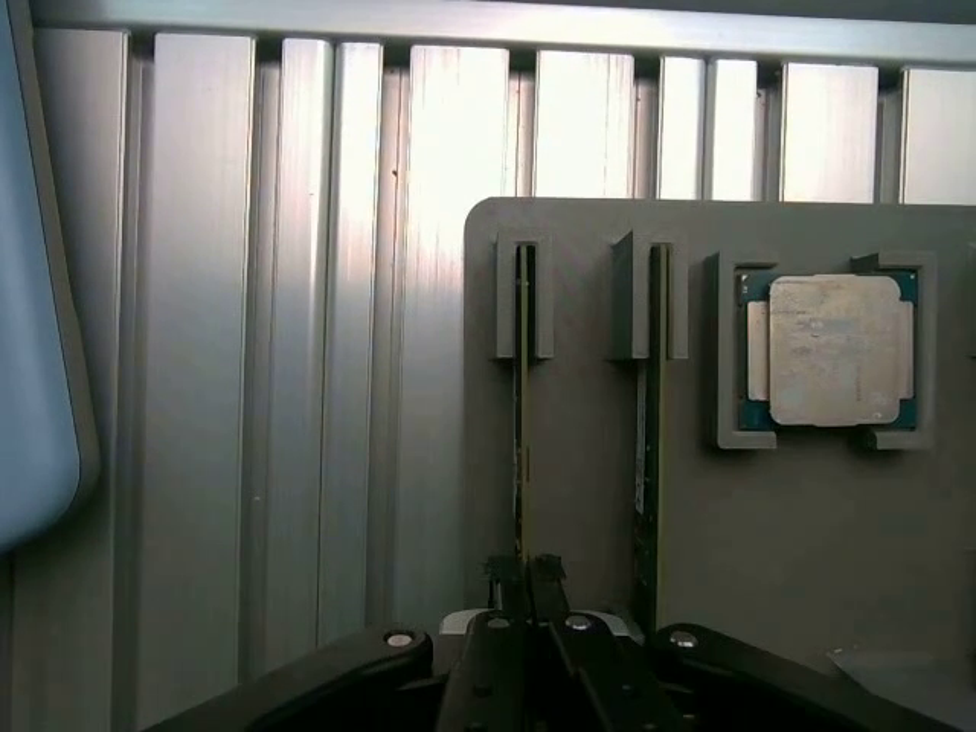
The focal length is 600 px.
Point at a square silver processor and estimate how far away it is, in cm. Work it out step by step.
Location: (839, 334)
Endpoints: (749, 350), (912, 350)
Size in the image = 912 − 749 = 163 px
Actual size ≈ 4.8 cm
Depth = focal length × actual size / size in the image = 600 × 4.8 / 163 = 17.7 cm
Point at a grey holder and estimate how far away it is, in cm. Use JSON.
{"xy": [510, 240], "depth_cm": 16.3}
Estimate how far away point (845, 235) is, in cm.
18.5
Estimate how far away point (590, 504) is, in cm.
18.3
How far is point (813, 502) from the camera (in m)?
0.18
